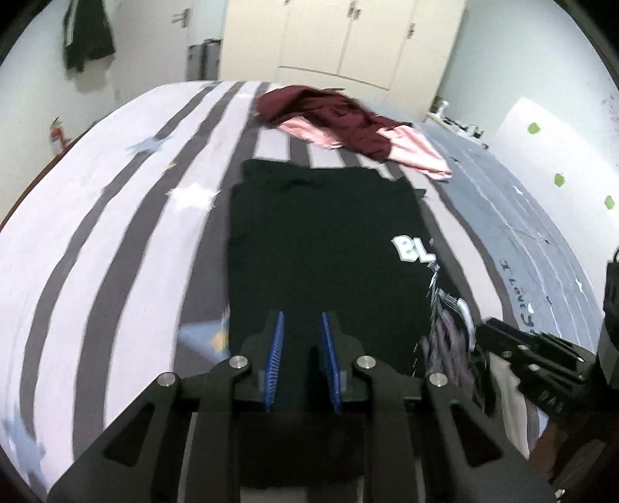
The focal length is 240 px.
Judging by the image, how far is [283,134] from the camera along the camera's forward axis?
1.516 ft

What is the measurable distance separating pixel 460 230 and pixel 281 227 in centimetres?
32.0

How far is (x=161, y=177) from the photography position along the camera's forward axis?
30.1 cm

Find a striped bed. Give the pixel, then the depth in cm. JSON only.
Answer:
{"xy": [127, 247], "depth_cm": 21.3}

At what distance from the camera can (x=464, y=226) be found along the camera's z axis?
0.368 metres

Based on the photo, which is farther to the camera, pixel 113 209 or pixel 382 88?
pixel 382 88

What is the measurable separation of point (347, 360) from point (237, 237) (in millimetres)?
177

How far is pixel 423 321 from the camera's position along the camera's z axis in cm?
19.4

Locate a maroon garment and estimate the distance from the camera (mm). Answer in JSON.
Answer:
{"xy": [329, 112], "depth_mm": 438}

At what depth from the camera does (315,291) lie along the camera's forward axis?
0.203 meters

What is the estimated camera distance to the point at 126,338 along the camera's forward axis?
155 mm

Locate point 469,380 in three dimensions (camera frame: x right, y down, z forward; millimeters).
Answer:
(167, 126, 166)

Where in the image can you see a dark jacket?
[88, 36]

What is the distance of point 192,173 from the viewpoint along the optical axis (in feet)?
1.040

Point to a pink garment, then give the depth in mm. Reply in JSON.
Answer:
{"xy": [409, 148], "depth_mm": 500}

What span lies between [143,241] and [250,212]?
12.9 centimetres

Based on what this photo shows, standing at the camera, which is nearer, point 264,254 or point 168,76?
point 264,254

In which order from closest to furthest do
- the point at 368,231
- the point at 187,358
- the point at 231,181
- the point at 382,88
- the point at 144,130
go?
the point at 187,358 → the point at 368,231 → the point at 231,181 → the point at 144,130 → the point at 382,88

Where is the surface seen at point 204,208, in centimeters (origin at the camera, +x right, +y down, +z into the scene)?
(-12.0, -5.5, 27.2)

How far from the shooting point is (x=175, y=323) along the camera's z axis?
17.7 centimetres

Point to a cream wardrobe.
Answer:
(348, 43)

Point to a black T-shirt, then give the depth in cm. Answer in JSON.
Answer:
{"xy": [325, 247], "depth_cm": 23.6}

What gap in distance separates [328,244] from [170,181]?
24.5cm
